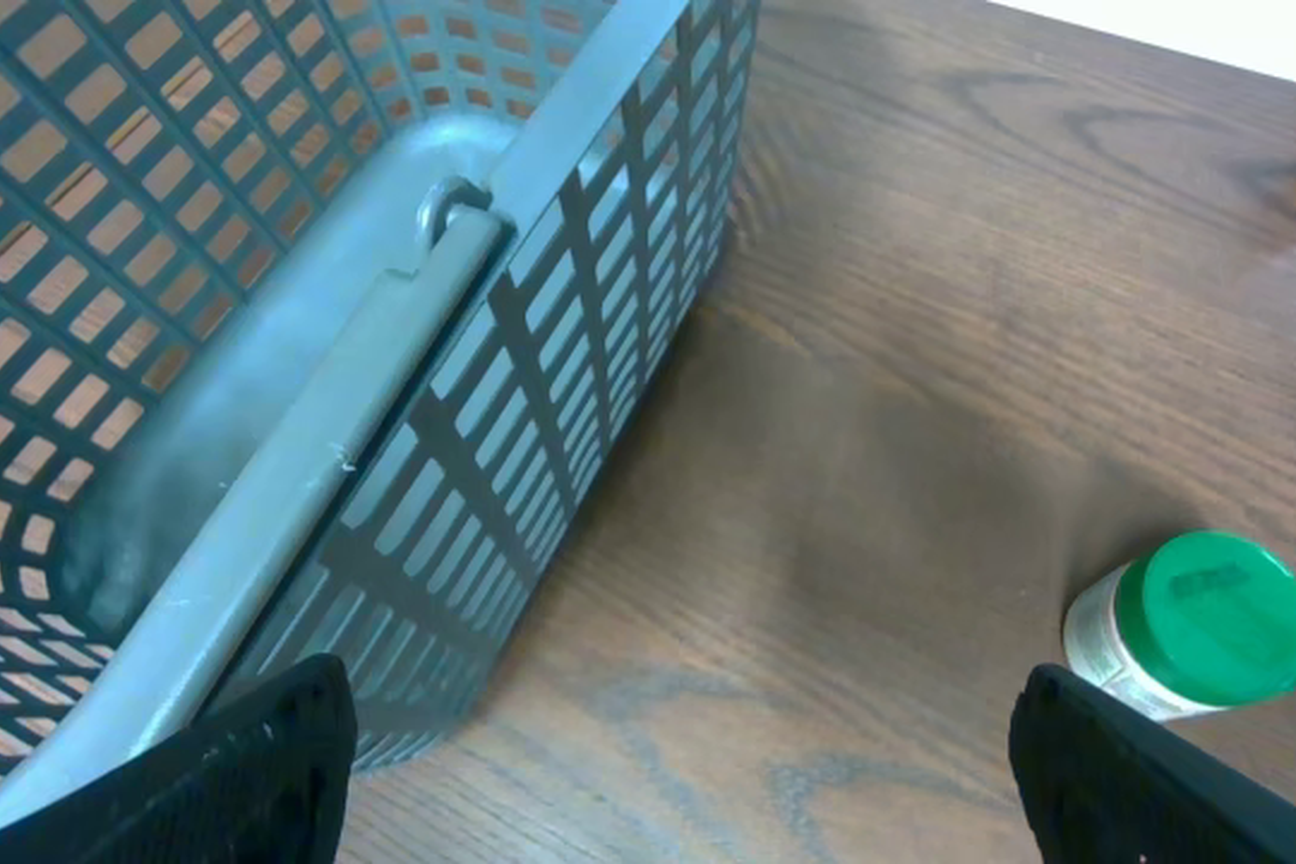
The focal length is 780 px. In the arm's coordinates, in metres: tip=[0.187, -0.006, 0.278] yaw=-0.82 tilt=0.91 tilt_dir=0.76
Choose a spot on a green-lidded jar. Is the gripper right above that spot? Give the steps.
Green-lidded jar: pixel (1194, 627)
Spot straight below the gripper: (691, 786)
Gap right in the picture ≈ 0.194 m
Gap up in the picture ≈ 0.053 m
Picture right, in the arm's axes = (cos(yaw), sin(yaw)) = (cos(-0.82), sin(-0.82)) = (0.682, -0.731)
Picture up, in the arm's axes = (-sin(yaw), cos(yaw)) = (0.731, 0.682)
Move = gap right × picture right + gap up × picture up = 0.194 × (0.682, -0.731) + 0.053 × (0.731, 0.682) = (0.171, -0.106) m
New position = tip + move = (0.187, -0.006) + (0.171, -0.106) = (0.358, -0.112) m
Length of the move = √(0.171² + (-0.106)²) = 0.201 m
Lined up (within 0.02 m)? 0.201 ≥ 0.02, so no
